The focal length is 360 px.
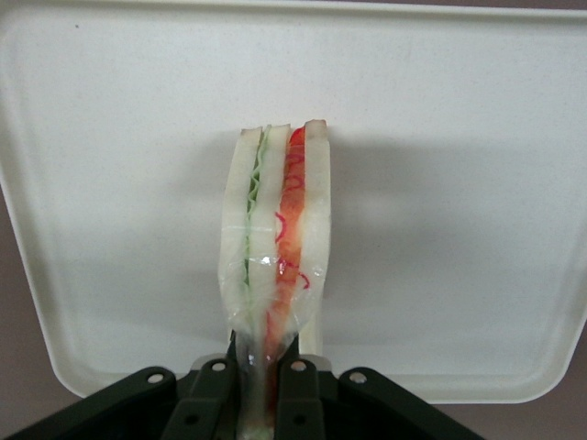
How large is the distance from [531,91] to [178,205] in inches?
8.60

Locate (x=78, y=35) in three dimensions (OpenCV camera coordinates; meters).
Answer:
(-0.116, -0.101, 0.188)

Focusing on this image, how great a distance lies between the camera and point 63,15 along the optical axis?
0.605ft

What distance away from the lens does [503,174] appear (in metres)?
0.218

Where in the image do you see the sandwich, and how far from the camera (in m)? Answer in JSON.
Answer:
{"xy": [274, 247], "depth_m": 0.152}

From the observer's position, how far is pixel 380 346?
10.42 inches

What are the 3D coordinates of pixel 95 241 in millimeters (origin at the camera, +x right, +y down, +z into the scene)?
(-131, 11, 231)

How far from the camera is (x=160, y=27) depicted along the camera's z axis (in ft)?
0.615

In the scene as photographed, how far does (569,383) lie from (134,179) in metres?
0.356

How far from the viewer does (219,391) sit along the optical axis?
10.3cm

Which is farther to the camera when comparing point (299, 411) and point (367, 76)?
point (367, 76)

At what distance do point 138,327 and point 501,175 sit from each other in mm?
265

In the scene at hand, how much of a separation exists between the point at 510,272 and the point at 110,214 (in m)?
0.269

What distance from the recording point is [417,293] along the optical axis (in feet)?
0.814

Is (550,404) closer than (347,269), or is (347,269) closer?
(347,269)

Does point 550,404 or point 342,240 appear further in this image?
point 550,404

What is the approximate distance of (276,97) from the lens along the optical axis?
201 millimetres

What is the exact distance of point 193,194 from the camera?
0.221m
